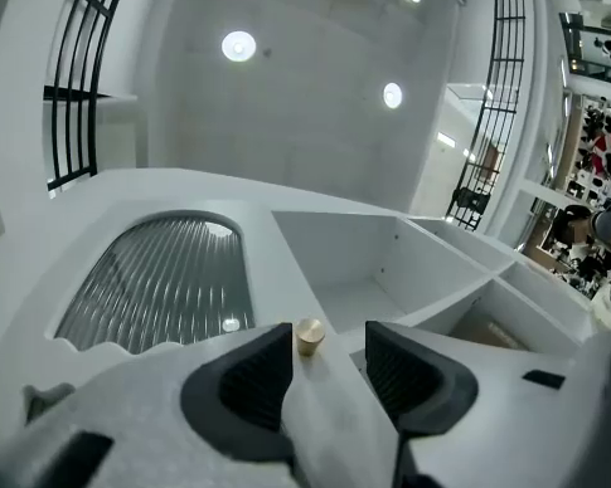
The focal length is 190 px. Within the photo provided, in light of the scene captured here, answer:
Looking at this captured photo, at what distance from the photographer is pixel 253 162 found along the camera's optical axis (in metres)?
4.214

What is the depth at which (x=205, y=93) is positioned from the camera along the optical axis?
3029mm

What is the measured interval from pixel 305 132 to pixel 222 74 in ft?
7.288

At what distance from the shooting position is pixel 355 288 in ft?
1.935

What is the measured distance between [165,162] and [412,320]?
442.8cm

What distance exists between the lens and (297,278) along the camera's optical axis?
8.11 inches

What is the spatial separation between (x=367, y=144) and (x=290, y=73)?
2.568m

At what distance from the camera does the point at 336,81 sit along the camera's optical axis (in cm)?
348.6

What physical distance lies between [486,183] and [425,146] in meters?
2.005

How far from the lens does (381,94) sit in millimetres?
3751

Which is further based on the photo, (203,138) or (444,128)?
(444,128)

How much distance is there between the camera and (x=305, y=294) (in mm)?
186

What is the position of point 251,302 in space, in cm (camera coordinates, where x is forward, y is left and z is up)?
(16.8, 4.9, -5.3)

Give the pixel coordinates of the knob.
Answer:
(309, 337)

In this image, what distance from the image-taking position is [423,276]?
1.489ft

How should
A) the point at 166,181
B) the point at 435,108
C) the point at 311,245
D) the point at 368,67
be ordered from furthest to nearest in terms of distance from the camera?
1. the point at 435,108
2. the point at 368,67
3. the point at 166,181
4. the point at 311,245

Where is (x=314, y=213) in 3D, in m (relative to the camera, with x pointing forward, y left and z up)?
(0.437, -0.020, 0.072)

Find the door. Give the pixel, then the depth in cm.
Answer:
(164, 274), 17.9 cm

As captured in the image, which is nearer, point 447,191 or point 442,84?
point 442,84
